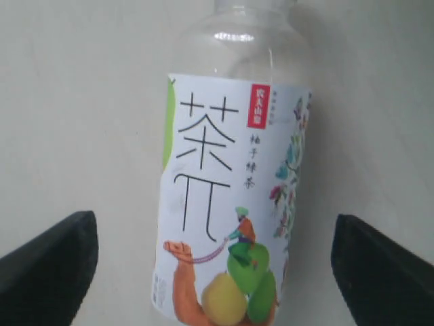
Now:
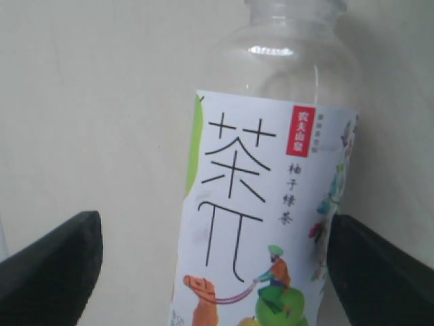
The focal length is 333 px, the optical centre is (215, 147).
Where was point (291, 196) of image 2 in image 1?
[253, 163]
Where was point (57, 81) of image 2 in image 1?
[35, 75]
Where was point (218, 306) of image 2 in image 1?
[194, 265]
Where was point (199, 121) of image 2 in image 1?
[172, 102]
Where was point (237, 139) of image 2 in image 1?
[206, 116]
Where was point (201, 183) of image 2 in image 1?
[176, 157]
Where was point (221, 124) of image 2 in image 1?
[191, 103]
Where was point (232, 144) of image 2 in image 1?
[201, 120]
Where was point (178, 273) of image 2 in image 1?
[158, 240]
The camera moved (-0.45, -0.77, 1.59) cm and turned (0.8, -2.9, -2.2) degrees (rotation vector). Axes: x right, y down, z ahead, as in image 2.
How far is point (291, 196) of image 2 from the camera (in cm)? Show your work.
Same point in image 1: (253, 163)
Lens distortion: small
Corrected for the turn = (253, 163) rotated by (-0.8, 2.9, 2.2) degrees = (269, 170)
Shift in y = 170 − 196 = -26 px
Pixels from centre = 170 − 147 = 23 px
Depth = (focal length × move down − pixels from centre × move ahead) / shift = (333 × (-0.77) − 23 × 1.59) / (-26) = (-256.41 − 36.57) / (-26) = -292.98 / (-26) = 11.3 cm
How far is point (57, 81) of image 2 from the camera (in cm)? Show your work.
Same point in image 1: (35, 75)
Lens distortion: small
Corrected for the turn = (35, 75) rotated by (-0.8, 2.9, 2.2) degrees = (59, 75)
Shift in y = 75 − 81 = -6 px, too small to triangulate
Depth by eye ≈ 26.4 cm
